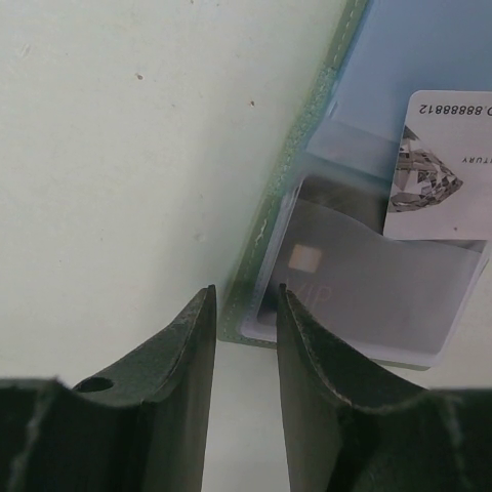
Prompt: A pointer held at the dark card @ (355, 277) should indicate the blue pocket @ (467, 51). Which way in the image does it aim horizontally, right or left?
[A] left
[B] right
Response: B

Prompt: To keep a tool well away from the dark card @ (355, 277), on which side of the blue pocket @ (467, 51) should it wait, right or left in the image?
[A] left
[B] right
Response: B

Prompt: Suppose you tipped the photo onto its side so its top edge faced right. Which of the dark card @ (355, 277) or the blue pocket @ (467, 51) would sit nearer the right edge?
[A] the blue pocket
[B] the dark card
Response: A

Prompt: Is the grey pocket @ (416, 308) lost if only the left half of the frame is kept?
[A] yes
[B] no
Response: A

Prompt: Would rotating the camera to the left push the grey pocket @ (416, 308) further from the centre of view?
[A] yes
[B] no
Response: A

